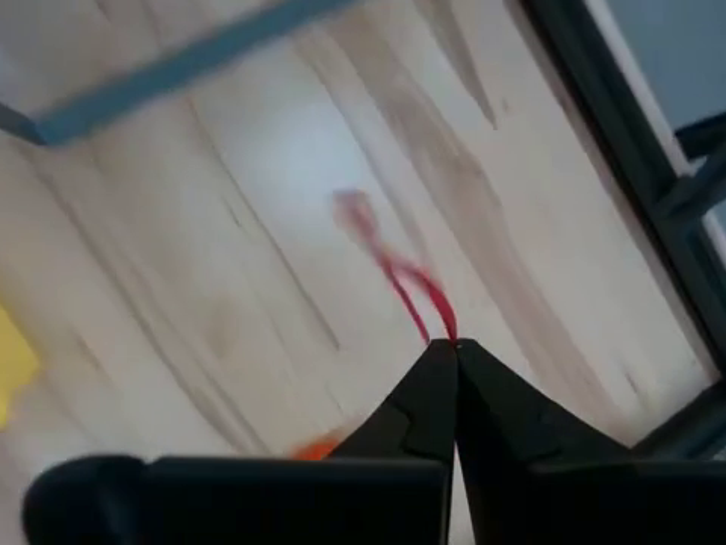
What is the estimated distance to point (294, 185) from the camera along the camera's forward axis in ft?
0.803

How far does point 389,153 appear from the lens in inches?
9.81

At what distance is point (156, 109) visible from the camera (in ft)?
0.777

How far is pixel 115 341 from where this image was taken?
237mm

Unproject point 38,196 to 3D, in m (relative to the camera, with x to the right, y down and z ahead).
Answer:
(-0.145, -0.034, 0.233)

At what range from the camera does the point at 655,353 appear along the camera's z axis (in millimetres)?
267

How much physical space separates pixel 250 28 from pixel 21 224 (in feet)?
0.452

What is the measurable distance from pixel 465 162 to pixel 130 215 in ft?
0.539

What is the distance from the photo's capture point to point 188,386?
24.1 cm

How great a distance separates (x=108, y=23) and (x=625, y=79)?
25.2cm

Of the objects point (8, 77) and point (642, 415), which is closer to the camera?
point (8, 77)

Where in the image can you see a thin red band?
[409, 295]

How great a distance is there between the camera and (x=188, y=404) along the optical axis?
9.49 inches

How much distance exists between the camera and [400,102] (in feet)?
0.818

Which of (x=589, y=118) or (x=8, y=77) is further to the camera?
(x=589, y=118)

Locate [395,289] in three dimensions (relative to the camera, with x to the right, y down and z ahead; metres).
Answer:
(0.017, 0.009, 0.251)

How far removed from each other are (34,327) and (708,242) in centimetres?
33.7

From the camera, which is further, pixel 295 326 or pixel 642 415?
pixel 642 415
